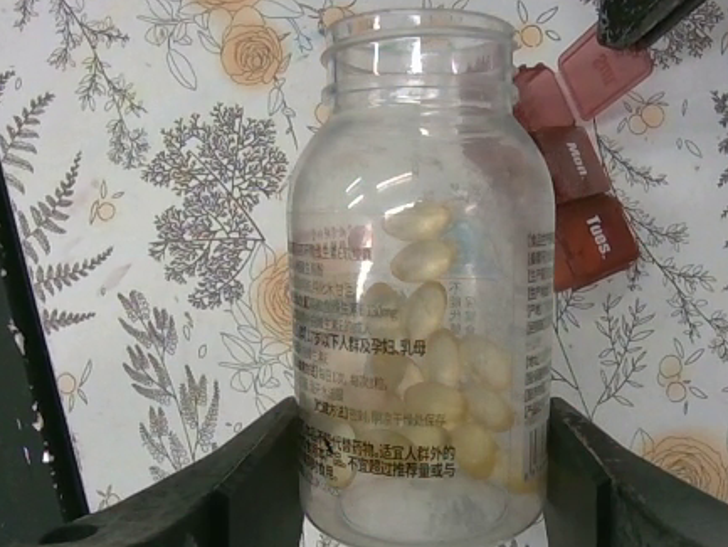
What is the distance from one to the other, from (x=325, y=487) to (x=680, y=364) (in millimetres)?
195

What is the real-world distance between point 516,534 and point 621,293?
0.170m

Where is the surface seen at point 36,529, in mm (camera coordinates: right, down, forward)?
(-133, 104, 272)

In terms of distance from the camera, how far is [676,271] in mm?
262

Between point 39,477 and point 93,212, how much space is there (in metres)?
0.111

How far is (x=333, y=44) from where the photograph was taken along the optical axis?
0.119 metres

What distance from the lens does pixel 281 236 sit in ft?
0.921

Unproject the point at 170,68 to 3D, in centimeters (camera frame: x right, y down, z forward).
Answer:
(-8.1, -8.6, 29.6)

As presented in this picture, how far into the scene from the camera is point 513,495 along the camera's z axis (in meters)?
0.114

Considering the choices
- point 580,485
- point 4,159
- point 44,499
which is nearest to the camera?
point 580,485

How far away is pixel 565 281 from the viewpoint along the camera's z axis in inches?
9.60

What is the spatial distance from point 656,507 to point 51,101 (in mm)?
296

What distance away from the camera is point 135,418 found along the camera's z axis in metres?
0.276

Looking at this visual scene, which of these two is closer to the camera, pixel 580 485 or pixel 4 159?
pixel 580 485

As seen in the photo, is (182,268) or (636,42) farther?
(182,268)

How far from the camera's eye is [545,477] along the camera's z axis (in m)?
0.124

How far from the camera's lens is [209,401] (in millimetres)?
274

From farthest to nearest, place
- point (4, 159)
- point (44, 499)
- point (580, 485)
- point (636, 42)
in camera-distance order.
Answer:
point (4, 159) > point (44, 499) > point (636, 42) > point (580, 485)

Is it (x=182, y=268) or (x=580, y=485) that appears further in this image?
(x=182, y=268)

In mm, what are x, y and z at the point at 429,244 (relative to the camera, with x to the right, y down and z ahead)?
(11, -5, 107)

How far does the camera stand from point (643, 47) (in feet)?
0.761

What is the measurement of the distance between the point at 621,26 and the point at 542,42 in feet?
0.211
